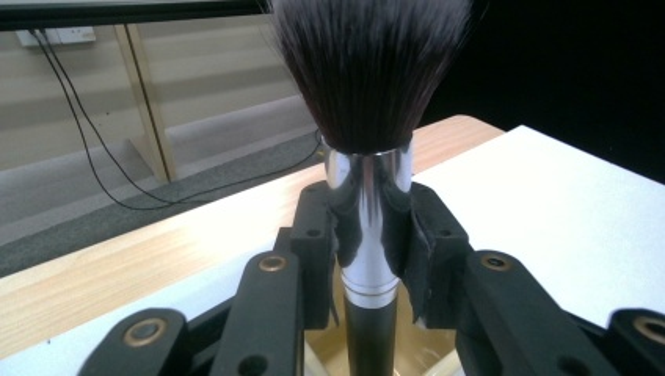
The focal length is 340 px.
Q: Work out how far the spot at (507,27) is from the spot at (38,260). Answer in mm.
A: 1621 mm
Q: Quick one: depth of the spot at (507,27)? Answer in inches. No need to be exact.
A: 39 in
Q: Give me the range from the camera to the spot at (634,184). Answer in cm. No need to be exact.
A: 41 cm
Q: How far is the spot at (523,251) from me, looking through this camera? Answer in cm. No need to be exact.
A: 31 cm
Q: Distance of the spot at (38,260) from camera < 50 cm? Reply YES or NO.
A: NO
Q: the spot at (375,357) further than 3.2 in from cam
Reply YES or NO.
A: YES
